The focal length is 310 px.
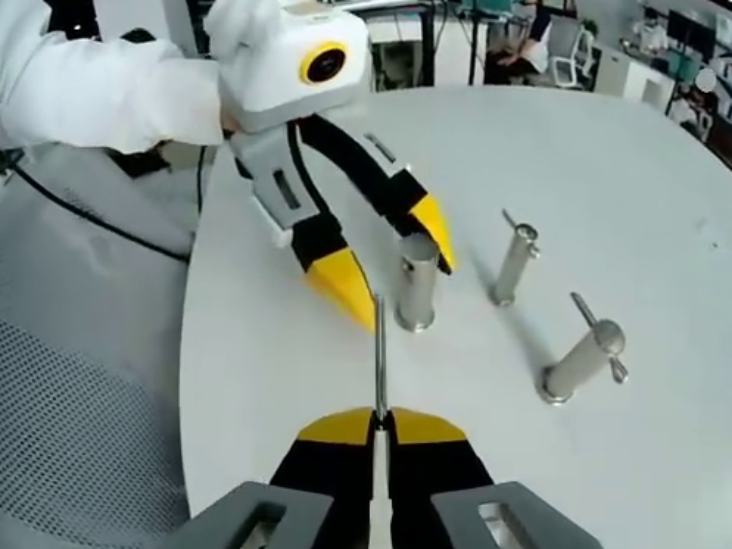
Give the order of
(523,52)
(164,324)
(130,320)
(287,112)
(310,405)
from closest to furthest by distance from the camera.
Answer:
(287,112) → (310,405) → (130,320) → (164,324) → (523,52)

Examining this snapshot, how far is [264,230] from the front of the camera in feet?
0.873

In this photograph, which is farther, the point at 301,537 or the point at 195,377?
the point at 195,377

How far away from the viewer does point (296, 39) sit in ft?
0.343

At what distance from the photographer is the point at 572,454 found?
0.129 m

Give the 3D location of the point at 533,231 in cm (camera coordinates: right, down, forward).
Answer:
(9.1, -2.3, 15.3)

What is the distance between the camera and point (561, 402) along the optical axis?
0.149 meters

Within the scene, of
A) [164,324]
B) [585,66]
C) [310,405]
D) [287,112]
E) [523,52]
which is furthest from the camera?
[585,66]

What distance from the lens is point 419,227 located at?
7.18 inches

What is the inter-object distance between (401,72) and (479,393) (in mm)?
2787

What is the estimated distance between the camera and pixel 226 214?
289 millimetres

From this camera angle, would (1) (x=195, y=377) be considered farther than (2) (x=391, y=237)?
No

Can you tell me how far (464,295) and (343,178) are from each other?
17.3 centimetres

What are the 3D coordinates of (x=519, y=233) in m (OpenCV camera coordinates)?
(0.083, -0.022, 0.154)

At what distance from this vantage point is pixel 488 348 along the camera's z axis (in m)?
0.180

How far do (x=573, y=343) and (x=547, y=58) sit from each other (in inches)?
96.82

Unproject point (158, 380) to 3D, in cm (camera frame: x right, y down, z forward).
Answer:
(-15.8, 8.1, 19.0)

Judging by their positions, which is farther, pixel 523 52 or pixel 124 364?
pixel 523 52

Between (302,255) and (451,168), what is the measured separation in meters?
0.218

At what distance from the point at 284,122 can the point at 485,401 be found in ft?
0.635

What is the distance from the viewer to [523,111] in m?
0.415

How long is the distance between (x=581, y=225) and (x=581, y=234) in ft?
0.044

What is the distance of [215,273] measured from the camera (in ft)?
0.786
